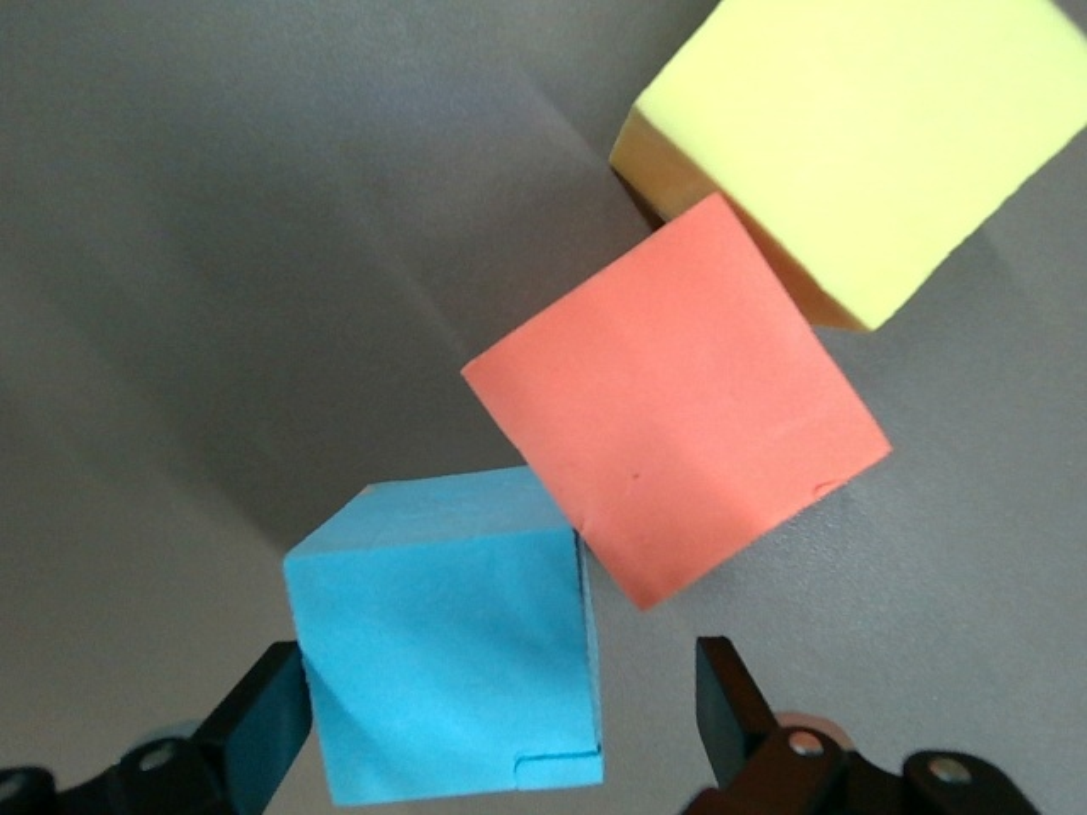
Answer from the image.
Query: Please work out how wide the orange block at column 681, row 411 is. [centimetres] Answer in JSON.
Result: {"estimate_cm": 5.9}
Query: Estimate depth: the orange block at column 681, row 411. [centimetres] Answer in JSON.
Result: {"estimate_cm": 12.7}
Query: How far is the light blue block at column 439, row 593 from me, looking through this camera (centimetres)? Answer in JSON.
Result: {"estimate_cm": 13.6}
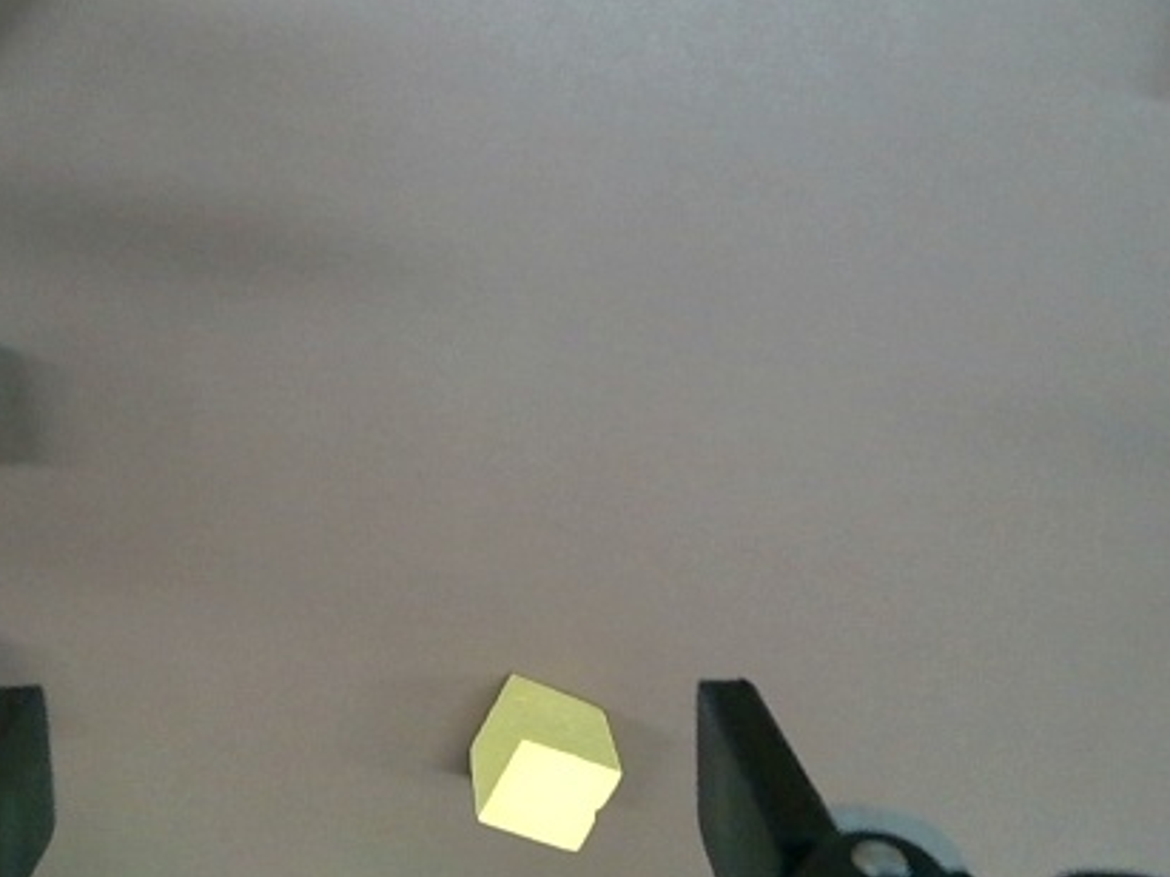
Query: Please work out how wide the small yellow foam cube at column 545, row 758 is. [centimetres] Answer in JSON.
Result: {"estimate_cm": 8.0}
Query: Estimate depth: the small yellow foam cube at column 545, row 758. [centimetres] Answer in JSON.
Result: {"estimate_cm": 59.5}
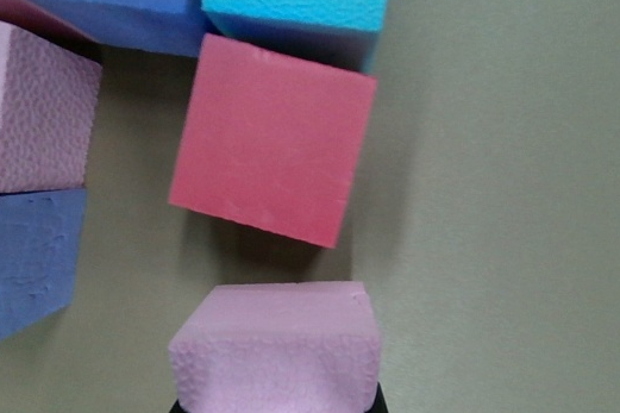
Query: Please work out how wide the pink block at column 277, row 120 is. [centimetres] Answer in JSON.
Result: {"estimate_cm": 5.9}
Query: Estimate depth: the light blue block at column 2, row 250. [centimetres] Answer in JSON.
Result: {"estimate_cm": 17.4}
